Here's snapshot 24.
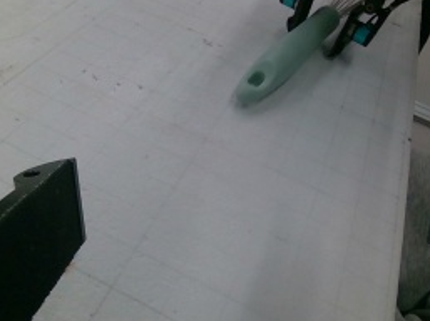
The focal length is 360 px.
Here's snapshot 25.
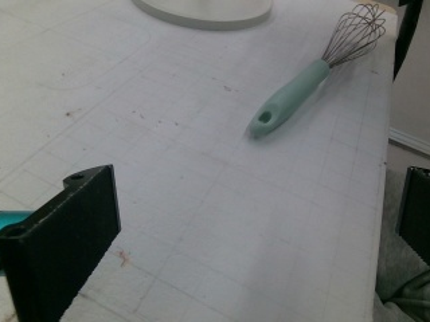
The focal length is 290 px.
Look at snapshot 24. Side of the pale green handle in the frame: right.
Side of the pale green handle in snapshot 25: right.
